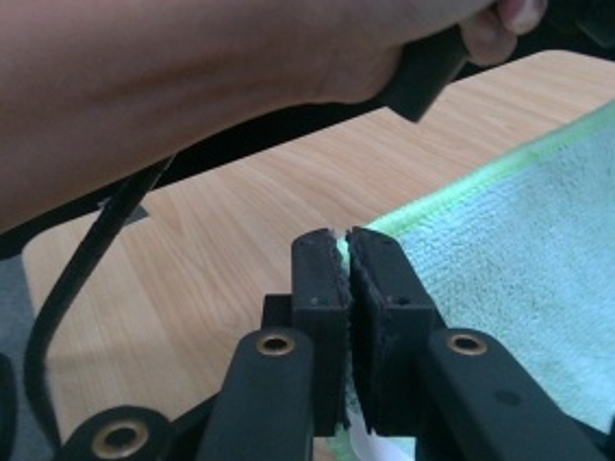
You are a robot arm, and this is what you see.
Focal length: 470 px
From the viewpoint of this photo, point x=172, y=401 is 22.3 cm away.
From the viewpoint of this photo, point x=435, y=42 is 16.7 cm away.
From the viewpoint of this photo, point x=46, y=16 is 12.3 cm away.
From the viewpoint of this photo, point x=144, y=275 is 30.0 cm away.
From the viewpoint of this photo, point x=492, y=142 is 39.8 cm away.
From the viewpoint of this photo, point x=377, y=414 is 8.0 cm away.
